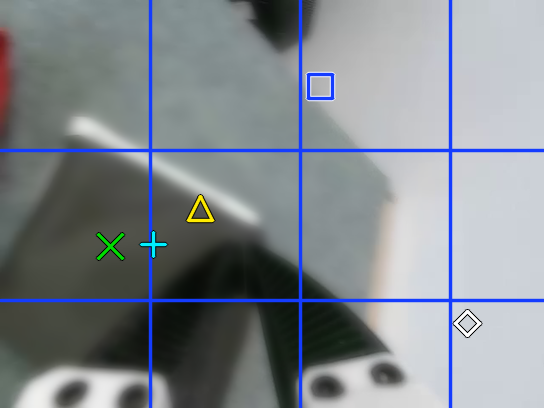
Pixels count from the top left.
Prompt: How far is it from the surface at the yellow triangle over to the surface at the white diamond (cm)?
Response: 36.0 centimeters.

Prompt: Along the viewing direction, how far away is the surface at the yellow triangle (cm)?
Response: 31.0 centimeters.

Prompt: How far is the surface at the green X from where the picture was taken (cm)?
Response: 25.5 centimeters.

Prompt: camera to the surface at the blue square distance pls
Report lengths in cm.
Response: 85.4 centimeters.

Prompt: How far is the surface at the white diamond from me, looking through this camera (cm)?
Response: 46.4 centimeters.

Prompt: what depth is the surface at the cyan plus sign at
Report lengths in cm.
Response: 27.4 centimeters.

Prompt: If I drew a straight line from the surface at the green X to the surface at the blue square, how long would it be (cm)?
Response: 69.7 centimeters.

